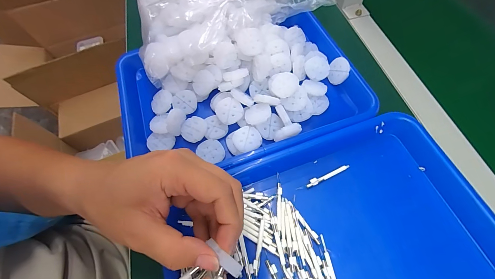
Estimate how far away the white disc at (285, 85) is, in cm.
32.8
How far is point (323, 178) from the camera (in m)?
0.29
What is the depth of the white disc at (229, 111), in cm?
32.5
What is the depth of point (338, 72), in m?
0.35
